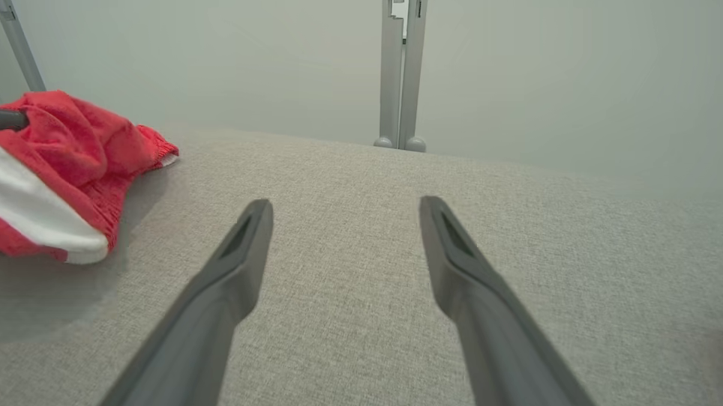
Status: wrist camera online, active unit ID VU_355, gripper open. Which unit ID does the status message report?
VU_355
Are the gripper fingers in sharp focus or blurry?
Somewhat blurry
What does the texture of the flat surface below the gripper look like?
It has a fine, speckled, woven-looking texture.
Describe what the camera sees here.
Two grey gripper fingers reach over a mostly empty, light grey-beige surface that looks like fabric. A bunched-up piece of red and white cloth is at the left, with a dark rod-like object by it at the edge of the view. Behind the surface are pale panels with grey metal posts.
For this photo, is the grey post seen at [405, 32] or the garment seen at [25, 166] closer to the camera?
The garment.
